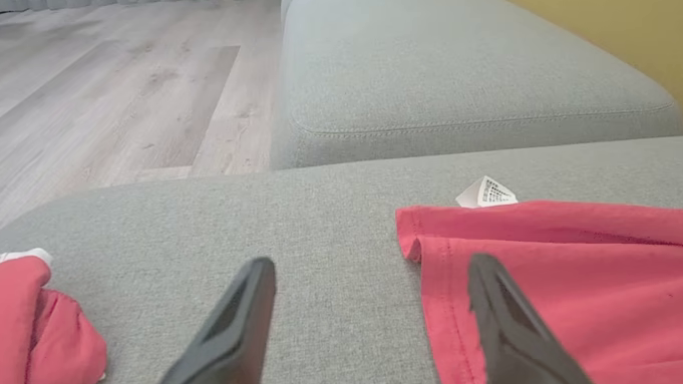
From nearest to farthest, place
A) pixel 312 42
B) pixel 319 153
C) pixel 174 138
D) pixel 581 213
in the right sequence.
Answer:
pixel 581 213
pixel 319 153
pixel 312 42
pixel 174 138

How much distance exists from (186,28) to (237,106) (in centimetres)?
132.7

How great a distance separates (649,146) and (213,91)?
5.170ft

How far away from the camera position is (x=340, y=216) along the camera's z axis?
36.1 centimetres

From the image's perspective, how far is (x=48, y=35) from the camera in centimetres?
278.7

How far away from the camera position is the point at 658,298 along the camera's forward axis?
9.70 inches

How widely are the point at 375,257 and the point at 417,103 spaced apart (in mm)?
364

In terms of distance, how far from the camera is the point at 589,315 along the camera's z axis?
0.242 meters

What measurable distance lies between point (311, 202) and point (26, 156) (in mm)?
1342

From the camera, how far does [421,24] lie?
3.031ft

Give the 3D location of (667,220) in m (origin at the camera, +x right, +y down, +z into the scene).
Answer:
(0.188, 0.016, 0.270)

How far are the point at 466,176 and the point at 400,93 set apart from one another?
27.0cm

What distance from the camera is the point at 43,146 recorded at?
1.457 metres

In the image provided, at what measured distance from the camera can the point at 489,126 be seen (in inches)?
24.07

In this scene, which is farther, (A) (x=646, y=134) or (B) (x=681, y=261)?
(A) (x=646, y=134)

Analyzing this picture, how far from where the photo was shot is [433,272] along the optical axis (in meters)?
0.262

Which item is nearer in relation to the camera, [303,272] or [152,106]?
[303,272]

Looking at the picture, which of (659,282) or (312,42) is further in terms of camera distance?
(312,42)

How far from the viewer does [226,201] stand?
40.5 centimetres

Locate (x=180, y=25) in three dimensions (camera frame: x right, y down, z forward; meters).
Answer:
(-0.892, -0.921, 2.836)

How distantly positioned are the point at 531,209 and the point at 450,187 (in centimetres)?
10.4

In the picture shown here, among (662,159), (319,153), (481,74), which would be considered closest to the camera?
(662,159)

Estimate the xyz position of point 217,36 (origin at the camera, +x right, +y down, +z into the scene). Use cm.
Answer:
(-61.7, -77.3, 254.1)
